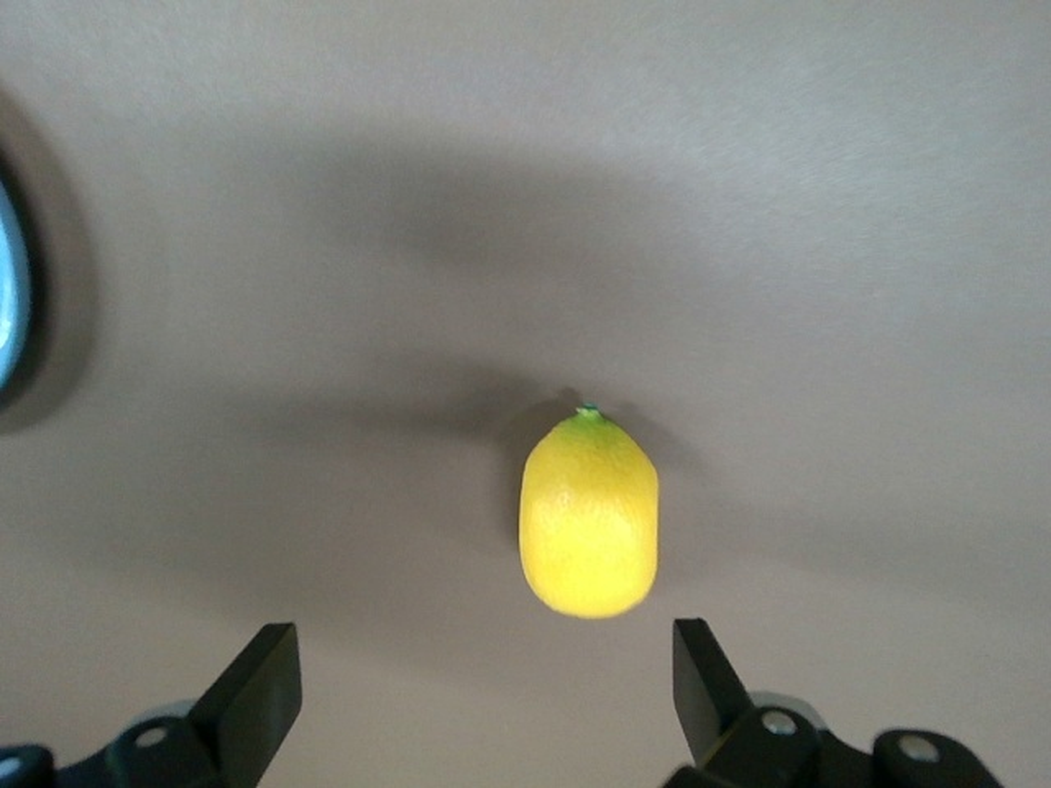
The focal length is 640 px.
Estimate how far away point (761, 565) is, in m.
0.30
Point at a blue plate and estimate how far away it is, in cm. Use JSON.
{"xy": [12, 242], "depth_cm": 27.6}
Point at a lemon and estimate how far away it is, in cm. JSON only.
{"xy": [588, 480], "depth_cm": 23.8}
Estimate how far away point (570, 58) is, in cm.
24.0
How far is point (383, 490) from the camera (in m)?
0.31
